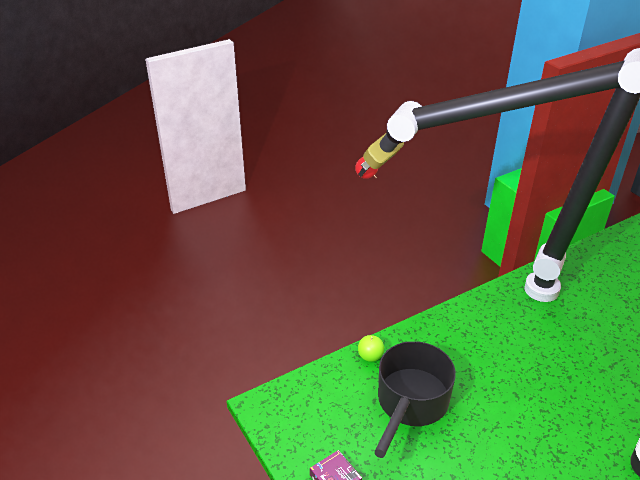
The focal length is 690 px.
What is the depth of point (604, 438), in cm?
151.7
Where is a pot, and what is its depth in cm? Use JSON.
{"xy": [415, 381], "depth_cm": 163.5}
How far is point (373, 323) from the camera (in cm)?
288.6
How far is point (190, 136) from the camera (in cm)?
327.3
